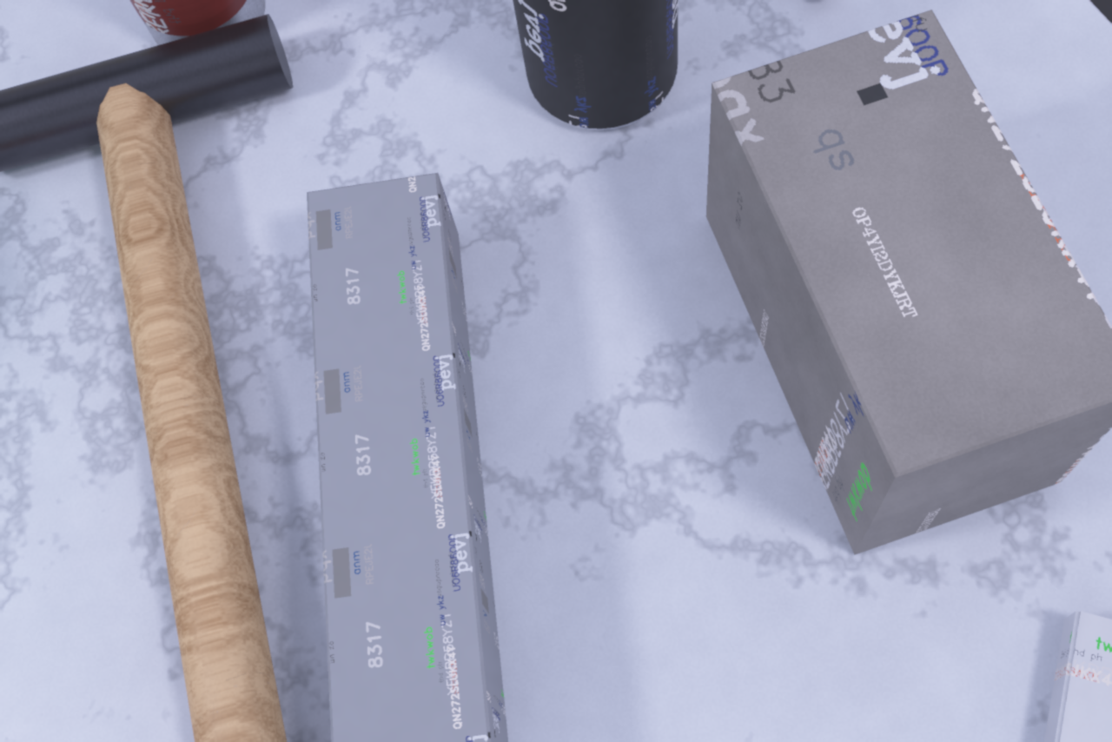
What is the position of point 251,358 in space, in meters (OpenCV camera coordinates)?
(-0.100, -0.004, 0.416)

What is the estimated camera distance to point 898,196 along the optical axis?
0.331m

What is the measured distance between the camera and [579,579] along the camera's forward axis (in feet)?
1.239

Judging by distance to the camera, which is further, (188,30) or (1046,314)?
(188,30)

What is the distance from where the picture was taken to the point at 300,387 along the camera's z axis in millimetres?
410

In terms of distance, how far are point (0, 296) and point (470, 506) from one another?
0.646 feet

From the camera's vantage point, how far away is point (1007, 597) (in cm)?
36.5

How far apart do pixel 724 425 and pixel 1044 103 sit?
0.521ft

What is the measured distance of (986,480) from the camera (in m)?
0.338

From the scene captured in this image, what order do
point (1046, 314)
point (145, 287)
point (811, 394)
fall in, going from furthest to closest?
point (145, 287) → point (811, 394) → point (1046, 314)

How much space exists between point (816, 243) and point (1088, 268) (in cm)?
12.6

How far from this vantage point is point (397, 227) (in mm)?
382

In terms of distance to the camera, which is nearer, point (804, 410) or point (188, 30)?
point (804, 410)

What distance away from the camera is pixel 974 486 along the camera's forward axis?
34.0 cm

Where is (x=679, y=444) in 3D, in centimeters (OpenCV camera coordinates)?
(3.8, 2.3, 39.1)

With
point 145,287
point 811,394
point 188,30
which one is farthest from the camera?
point 188,30

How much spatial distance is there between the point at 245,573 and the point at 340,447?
4.9cm

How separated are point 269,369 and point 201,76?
106 mm

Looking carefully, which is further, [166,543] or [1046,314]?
[166,543]

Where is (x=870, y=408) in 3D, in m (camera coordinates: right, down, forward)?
(0.077, 0.009, 0.309)

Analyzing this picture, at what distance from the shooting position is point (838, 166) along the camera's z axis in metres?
0.336

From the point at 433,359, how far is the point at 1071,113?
0.760 ft

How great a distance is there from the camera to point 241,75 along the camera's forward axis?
1.426 ft
